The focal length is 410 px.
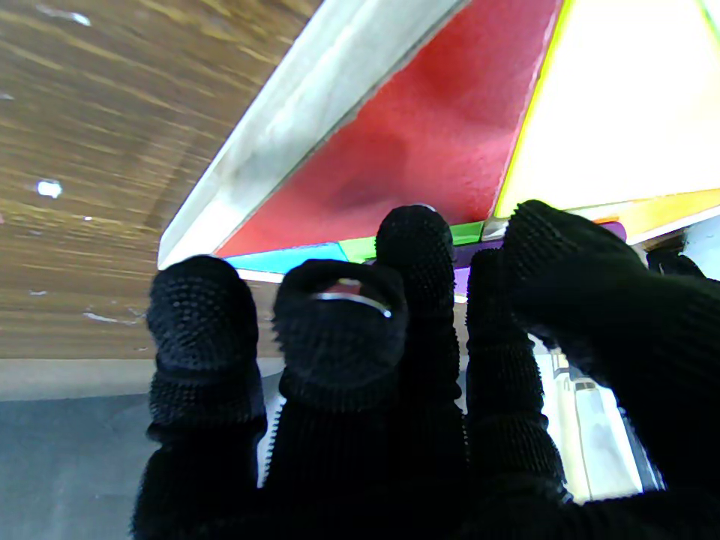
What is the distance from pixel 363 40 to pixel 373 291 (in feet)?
0.133

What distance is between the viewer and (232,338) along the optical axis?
7.8 centimetres

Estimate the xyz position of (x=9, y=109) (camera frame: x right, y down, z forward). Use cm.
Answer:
(-6.9, -3.2, 8.2)

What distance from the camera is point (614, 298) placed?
65 mm

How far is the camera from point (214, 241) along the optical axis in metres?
0.117

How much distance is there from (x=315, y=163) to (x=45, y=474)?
1.206ft

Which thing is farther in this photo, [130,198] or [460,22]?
[130,198]

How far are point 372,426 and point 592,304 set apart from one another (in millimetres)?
49

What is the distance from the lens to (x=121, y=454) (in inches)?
13.69

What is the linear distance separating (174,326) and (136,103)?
0.046m

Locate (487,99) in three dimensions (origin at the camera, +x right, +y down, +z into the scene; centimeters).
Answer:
(2.3, -3.1, 7.3)

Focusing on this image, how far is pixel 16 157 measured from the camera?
9.5 cm

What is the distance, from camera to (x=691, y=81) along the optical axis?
0.077 metres

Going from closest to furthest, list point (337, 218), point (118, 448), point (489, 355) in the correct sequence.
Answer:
1. point (337, 218)
2. point (489, 355)
3. point (118, 448)

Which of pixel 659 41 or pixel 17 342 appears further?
pixel 17 342

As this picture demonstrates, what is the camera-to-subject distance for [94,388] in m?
0.344

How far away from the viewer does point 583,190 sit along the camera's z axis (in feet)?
0.358

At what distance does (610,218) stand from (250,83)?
11.6 centimetres

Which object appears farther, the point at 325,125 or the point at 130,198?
the point at 130,198

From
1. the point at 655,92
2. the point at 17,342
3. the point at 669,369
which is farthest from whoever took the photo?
the point at 17,342

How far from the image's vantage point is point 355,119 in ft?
0.248

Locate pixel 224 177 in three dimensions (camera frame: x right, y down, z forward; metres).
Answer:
(-0.033, -0.023, 0.101)

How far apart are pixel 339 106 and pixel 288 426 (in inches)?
2.51
